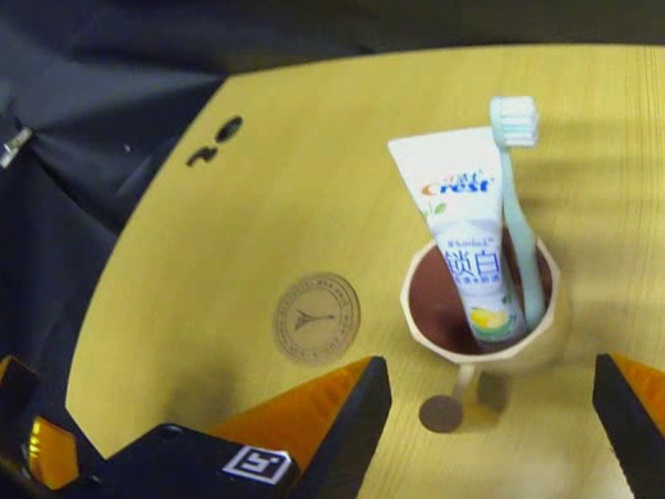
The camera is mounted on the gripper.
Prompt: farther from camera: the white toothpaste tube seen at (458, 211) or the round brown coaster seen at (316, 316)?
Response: the round brown coaster

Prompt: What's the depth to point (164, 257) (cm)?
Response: around 54.6 centimeters

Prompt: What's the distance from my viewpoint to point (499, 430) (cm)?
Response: around 23.7 centimeters

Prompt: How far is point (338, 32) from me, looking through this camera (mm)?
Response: around 450 millimeters

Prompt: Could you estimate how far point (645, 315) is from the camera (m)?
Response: around 0.206 meters

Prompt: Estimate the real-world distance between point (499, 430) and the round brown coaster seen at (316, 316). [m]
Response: around 0.184 meters

